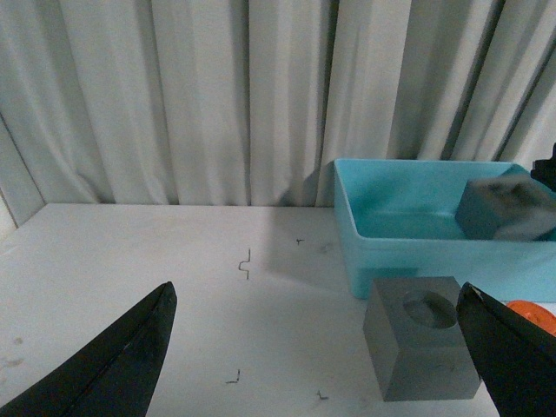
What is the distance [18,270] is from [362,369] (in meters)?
0.49

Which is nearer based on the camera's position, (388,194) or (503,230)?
(503,230)

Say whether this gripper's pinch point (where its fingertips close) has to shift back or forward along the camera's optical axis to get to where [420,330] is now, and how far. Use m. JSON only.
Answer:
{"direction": "forward", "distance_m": 0.208}

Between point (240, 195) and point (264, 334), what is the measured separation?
11.71 inches

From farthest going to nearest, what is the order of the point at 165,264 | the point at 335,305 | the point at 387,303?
the point at 165,264, the point at 335,305, the point at 387,303

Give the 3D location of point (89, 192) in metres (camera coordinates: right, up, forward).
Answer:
(-0.350, 0.040, 0.642)

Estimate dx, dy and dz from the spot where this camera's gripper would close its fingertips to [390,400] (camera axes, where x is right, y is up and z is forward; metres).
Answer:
(0.102, -0.161, 0.236)

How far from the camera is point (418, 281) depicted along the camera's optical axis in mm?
364

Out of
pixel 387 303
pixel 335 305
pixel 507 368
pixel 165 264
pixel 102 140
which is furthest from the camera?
pixel 102 140

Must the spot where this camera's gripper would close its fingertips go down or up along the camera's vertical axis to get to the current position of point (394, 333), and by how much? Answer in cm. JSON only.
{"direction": "down", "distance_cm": 8.5}

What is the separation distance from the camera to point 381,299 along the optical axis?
343 millimetres

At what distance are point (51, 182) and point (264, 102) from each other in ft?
1.37

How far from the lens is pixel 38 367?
0.37 meters

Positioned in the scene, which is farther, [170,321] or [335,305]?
[335,305]

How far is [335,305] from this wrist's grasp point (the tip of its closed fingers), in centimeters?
36.5

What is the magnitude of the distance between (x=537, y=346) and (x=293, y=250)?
0.47 m

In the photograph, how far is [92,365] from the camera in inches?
2.65

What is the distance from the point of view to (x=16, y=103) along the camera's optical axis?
53.8cm

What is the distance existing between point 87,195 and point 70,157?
77 millimetres

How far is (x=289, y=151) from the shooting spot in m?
0.58

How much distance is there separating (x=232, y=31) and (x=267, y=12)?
57mm

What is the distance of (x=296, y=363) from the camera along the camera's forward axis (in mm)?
376

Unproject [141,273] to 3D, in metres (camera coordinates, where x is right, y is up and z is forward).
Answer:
(-0.196, -0.085, 0.496)

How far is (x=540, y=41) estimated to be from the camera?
1.603 feet

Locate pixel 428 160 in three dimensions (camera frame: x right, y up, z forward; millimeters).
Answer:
(258, 92, 591)

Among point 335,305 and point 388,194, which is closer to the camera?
point 335,305

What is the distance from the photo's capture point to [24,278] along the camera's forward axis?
48.2 cm
